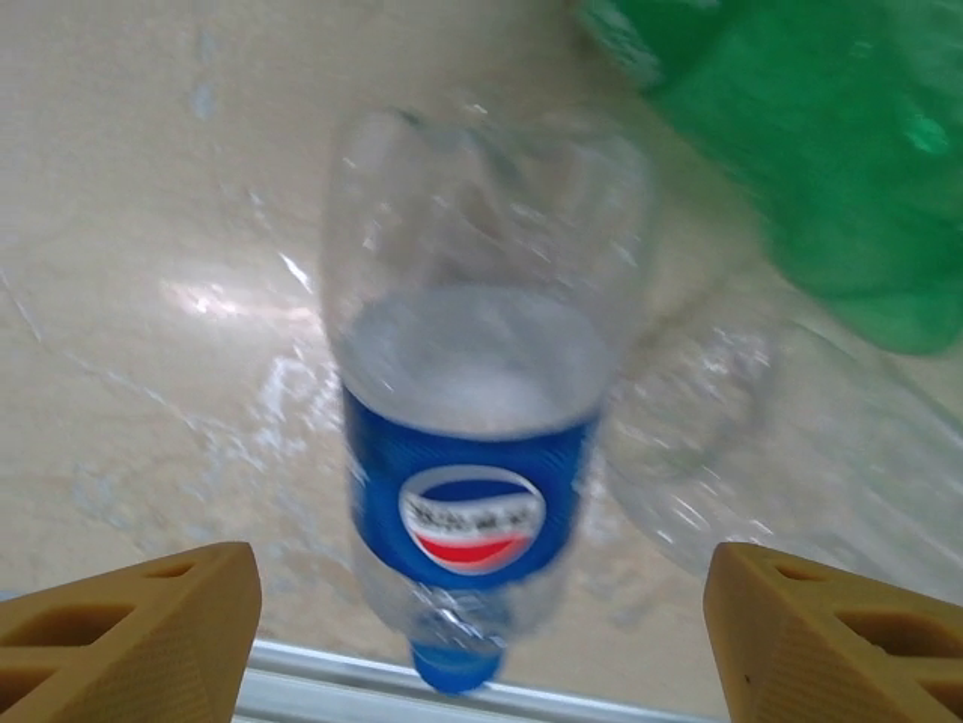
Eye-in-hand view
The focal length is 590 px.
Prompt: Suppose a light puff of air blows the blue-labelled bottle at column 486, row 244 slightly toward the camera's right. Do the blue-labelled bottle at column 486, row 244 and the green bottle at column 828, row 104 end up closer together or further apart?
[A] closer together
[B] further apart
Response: [A]

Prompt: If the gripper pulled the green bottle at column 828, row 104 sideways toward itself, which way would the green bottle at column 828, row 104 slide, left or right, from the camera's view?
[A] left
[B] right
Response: [A]

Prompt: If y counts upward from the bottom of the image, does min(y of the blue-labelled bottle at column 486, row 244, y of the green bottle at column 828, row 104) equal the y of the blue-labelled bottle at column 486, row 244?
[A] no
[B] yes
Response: [B]

